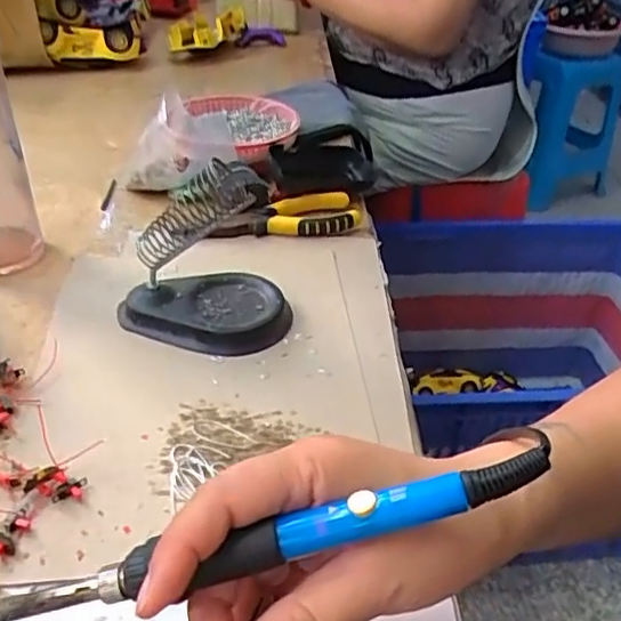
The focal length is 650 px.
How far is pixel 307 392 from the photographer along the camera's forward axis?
409 millimetres

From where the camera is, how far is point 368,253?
0.548 m

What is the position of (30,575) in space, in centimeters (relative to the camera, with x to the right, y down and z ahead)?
(-13.1, 12.4, 30.7)

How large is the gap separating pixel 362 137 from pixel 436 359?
735 mm

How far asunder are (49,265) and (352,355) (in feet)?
0.842

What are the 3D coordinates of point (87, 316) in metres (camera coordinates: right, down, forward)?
(-0.161, 0.005, 0.472)

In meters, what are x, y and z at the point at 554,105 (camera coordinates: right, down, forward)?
(0.747, -0.628, 2.004)

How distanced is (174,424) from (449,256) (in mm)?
970

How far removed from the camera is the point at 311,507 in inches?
8.76

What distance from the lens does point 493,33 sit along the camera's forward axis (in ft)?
3.329

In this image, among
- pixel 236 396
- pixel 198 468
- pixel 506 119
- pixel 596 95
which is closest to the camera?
pixel 198 468

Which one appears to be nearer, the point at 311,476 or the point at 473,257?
the point at 311,476

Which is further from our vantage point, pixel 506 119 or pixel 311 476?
pixel 506 119

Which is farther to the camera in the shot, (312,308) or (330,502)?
(312,308)

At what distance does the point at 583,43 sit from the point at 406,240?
1.239 meters

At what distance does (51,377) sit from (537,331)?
122.5 centimetres

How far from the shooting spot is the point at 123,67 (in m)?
0.904

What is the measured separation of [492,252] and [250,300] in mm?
923

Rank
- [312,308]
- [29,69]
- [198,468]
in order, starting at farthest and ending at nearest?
[29,69]
[312,308]
[198,468]

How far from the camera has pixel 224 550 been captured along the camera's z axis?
0.704 feet

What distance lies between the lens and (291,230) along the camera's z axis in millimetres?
563

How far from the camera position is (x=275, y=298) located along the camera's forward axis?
0.461 metres

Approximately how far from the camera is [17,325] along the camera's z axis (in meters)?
0.466
